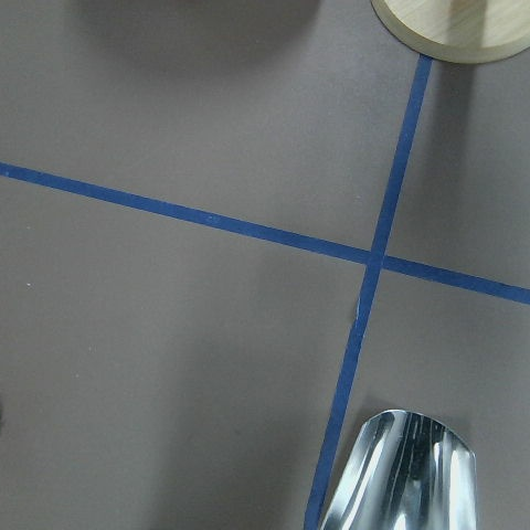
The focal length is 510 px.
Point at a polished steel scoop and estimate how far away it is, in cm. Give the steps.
Position in the image: (409, 477)
Edge pixels: (343, 469), (474, 469)
Span in the image = 474 - 343 = 131 px
True span: about 8.1 cm
Distance from the camera = focal length * true span / span in the image = 510 * 8.1 / 131 = 31.5 cm
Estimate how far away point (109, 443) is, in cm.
35.1
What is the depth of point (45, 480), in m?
0.350
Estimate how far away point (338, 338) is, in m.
0.349
